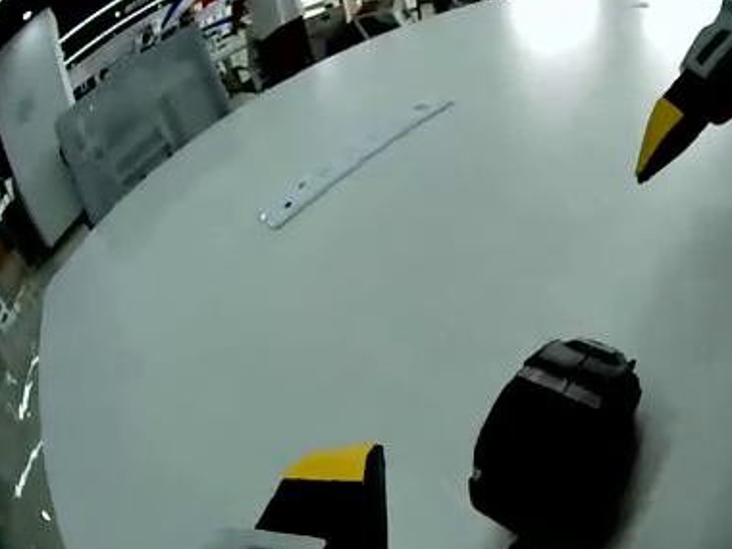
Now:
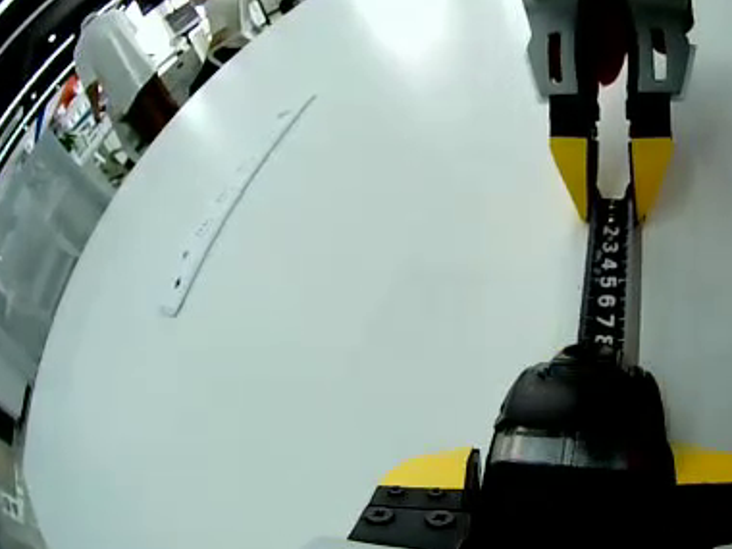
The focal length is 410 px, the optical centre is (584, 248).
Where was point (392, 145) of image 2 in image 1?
[512, 166]
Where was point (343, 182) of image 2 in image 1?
[463, 180]
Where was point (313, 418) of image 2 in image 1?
[375, 341]
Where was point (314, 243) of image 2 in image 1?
[425, 217]
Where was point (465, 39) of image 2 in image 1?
[596, 99]
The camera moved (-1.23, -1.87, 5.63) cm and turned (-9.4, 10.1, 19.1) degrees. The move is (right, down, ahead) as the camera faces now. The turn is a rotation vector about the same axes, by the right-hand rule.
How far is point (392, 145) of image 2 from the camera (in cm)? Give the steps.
In image 1: (512, 166)
Lens distortion: too large to triangulate
Depth by eye ≈ 29.5 cm
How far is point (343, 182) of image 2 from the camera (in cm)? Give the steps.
In image 1: (463, 180)
Lens distortion: too large to triangulate
Depth by eye ≈ 27.7 cm
